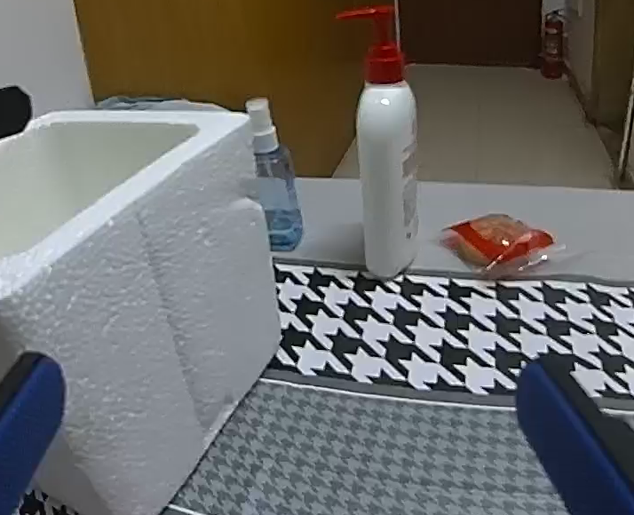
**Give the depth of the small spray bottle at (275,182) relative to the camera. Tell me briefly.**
Looks like 44.5cm.

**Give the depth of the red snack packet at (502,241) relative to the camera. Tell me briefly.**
Looks like 40.5cm.

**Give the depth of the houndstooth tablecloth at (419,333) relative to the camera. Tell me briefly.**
Looks like 36.5cm.

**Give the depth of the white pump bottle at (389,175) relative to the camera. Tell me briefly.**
Looks like 37.3cm.

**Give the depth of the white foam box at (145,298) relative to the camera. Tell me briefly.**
Looks like 22.2cm.

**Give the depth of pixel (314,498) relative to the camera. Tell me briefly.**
Looks like 26.6cm.

